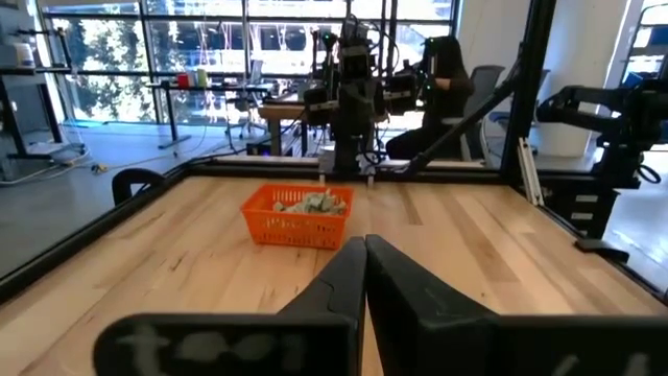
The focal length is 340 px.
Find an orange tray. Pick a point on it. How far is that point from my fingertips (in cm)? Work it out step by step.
Where the fingertips would meet: pixel (367, 250), depth ≈ 11.0 cm
Orange tray: pixel (286, 229), depth ≈ 46.6 cm
Forward = object depth - fingertip depth = 46.6 - 11.0 = 35.6 cm
Right of the fingertips ≈ -7.9 cm
Down from the fingertips ≈ 3.3 cm
Total distance = sqrt(forward^2 + right^2 + down^2) = sqrt(35.6^2 + (-7.9)^2 + 3.3^2) = 36.6 cm
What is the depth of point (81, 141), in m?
4.127
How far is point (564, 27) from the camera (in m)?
3.649
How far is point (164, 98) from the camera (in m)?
4.276
